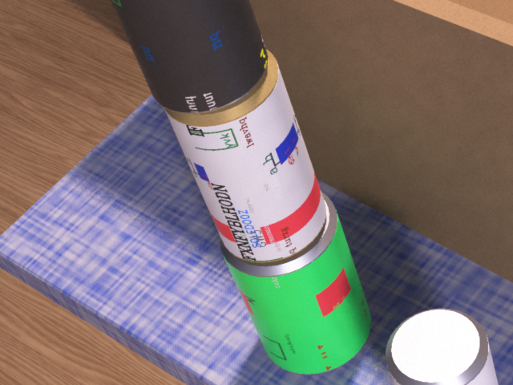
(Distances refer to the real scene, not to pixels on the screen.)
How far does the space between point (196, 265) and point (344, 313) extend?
0.527 ft

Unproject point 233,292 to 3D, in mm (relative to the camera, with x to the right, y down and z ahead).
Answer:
(-16, 70, 885)

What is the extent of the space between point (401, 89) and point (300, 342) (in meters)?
0.169

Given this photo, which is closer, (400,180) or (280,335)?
(280,335)

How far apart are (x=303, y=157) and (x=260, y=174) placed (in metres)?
0.035

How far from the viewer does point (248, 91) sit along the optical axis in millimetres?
657

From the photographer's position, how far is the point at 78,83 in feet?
8.742

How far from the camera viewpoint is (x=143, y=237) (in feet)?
3.105

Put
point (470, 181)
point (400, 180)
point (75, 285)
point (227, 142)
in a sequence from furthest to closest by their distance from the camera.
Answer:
1. point (75, 285)
2. point (400, 180)
3. point (470, 181)
4. point (227, 142)

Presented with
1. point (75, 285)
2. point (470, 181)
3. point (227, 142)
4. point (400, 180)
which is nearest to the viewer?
point (227, 142)

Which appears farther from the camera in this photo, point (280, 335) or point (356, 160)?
point (356, 160)

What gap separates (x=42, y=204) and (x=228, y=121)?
37.8 centimetres

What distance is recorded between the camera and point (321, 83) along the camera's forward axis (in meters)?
0.831

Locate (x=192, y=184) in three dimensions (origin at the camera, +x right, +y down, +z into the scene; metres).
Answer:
(-0.049, -0.006, 0.971)

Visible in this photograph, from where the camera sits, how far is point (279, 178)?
2.289 ft

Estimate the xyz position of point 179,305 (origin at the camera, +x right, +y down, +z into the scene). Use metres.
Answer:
(-0.054, 0.080, 0.890)

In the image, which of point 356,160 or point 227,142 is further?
point 356,160

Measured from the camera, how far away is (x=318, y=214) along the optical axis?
2.426 feet

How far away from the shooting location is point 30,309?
2.251 metres

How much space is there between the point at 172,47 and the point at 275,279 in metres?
0.180

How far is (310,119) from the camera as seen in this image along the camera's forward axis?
34.66 inches

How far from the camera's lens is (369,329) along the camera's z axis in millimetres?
822

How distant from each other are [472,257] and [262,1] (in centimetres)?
22.0
